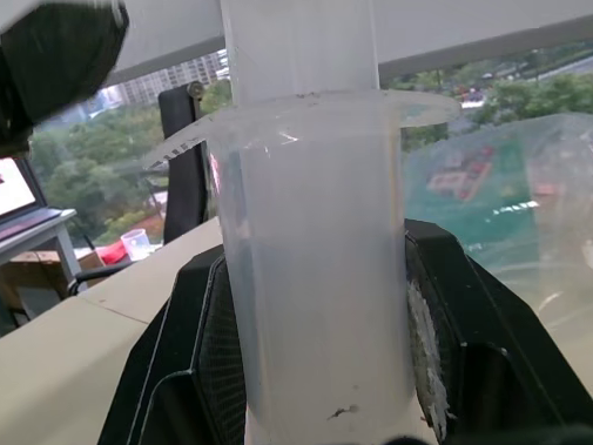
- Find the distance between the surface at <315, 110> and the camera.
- About 74 mm
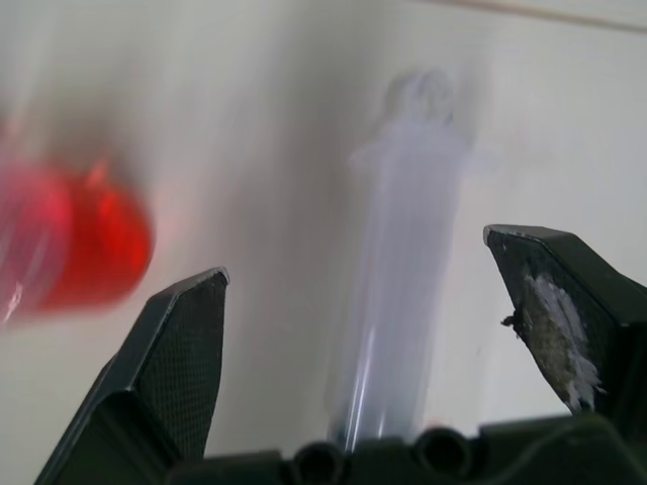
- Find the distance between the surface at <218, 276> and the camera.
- About 98 mm
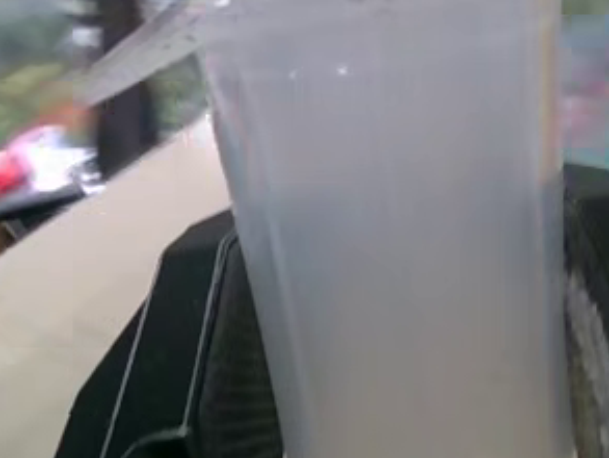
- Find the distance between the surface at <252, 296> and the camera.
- About 85 mm
